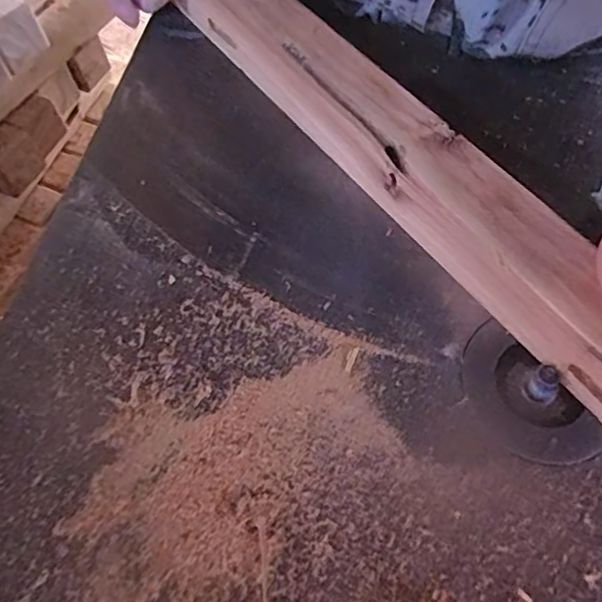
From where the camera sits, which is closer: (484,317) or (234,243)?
(484,317)

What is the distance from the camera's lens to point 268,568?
11.24 inches

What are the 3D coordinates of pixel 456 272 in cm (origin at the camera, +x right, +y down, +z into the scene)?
(9.7, -1.8, 35.4)

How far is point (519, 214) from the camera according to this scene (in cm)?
31.7

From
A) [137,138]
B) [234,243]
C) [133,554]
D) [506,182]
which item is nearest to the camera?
[133,554]

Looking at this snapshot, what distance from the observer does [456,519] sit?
289 mm

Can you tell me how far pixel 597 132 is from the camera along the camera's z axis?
0.411 m

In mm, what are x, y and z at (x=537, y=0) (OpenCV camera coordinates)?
(125, -159, 290)

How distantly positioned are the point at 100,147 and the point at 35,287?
4.70 inches

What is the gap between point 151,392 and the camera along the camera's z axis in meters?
0.334

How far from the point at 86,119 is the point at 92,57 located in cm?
8.4

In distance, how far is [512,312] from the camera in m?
0.325

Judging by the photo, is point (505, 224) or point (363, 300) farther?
point (363, 300)

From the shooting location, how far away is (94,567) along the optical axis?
29.3cm

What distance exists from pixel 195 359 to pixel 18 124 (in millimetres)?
392

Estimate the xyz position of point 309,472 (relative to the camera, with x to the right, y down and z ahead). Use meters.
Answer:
(0.006, 0.087, 0.307)

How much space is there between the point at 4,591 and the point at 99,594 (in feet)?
0.140

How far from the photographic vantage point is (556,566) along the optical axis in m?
0.276

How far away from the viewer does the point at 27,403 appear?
336mm

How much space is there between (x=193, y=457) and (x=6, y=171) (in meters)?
0.401

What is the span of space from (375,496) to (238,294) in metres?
0.141

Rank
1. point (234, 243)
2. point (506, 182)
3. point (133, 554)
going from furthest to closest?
point (234, 243)
point (506, 182)
point (133, 554)
